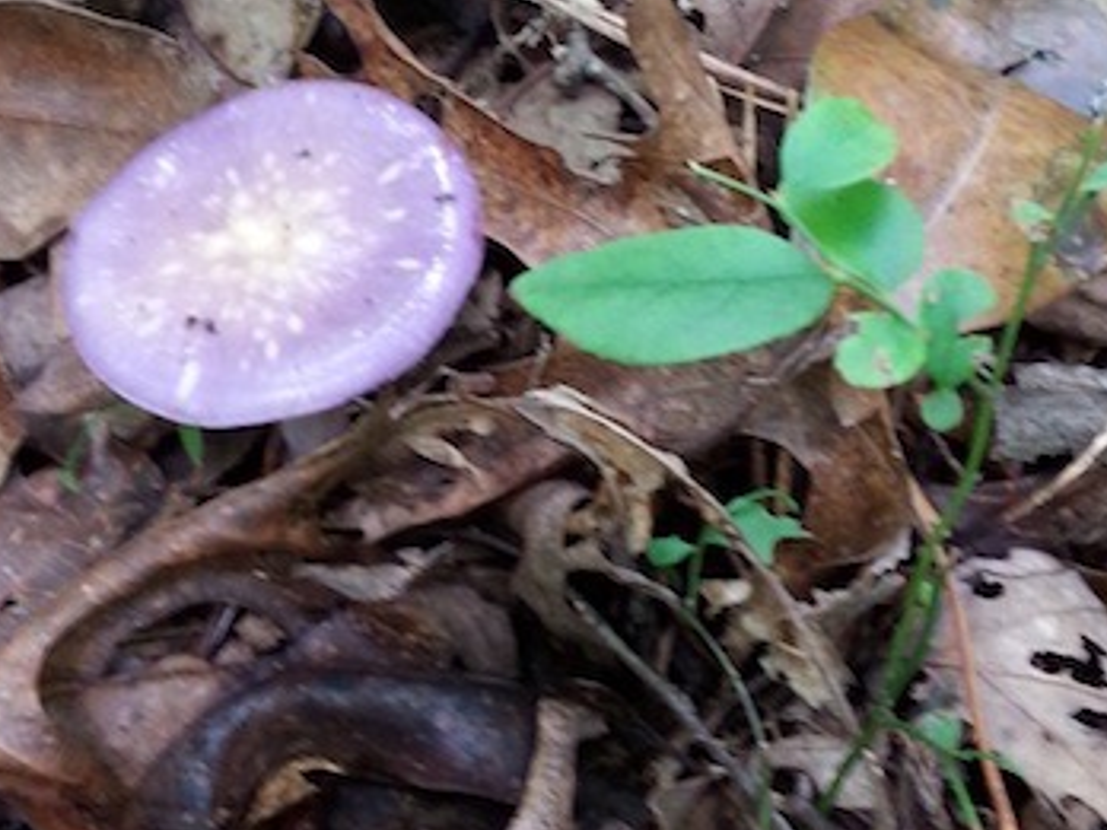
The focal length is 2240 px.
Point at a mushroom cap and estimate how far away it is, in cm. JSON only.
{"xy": [275, 255], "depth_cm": 32.6}
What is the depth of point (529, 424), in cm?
31.5
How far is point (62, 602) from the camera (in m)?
0.317
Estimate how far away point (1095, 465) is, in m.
0.323
